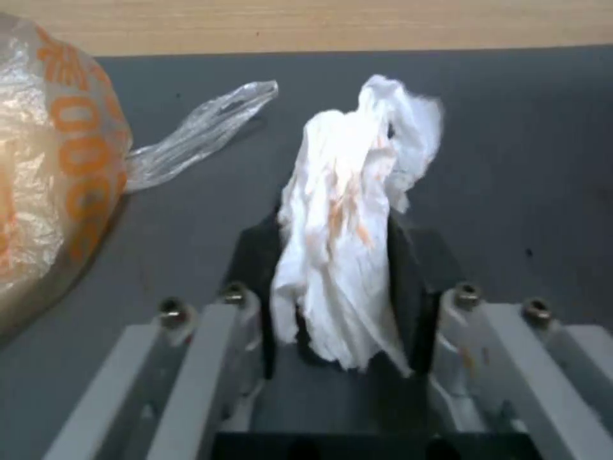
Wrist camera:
<question>Which is at less depth: point 232,49 or the tissue at 348,218?</question>
<answer>the tissue at 348,218</answer>
<question>whats closer to the camera point 338,24 or point 166,224</question>
<answer>point 166,224</answer>
<question>Of point 60,299 and point 495,92, which one is farther from the camera?</question>
<answer>point 495,92</answer>
<question>From the camera, how far is point 336,77? Give it in inches.</question>
<answer>~7.8 inches</answer>
<question>How far are the tissue at 348,218 and point 232,49 from each other? Give it in inches.</question>
<answer>~6.4 inches</answer>
<question>Report the depth value at point 75,266. Give it in inches.</question>
<answer>~4.4 inches</answer>
<question>Please determine how far apart point 338,24 and point 336,77 are. Give it in inches.</question>
<answer>~2.6 inches</answer>
